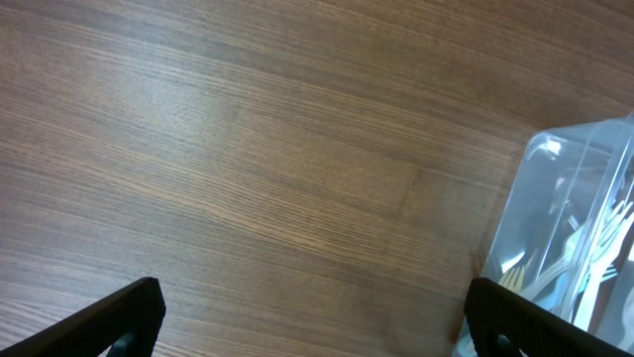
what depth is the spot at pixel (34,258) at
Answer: Around 27.1cm
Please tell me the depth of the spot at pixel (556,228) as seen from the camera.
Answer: Around 30.0cm
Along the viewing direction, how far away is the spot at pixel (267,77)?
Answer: Around 27.1cm
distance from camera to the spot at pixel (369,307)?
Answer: Around 29.6cm
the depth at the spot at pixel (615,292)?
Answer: Around 31.0cm
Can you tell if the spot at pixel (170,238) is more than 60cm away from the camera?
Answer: No
